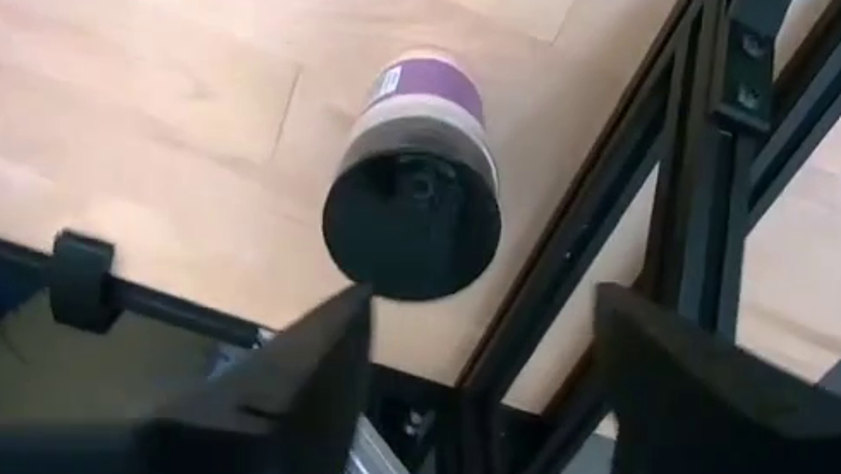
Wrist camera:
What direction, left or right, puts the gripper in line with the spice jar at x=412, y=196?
For alignment with the spice jar at x=412, y=196, the direction of travel is left.
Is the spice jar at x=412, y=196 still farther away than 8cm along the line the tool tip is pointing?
No.
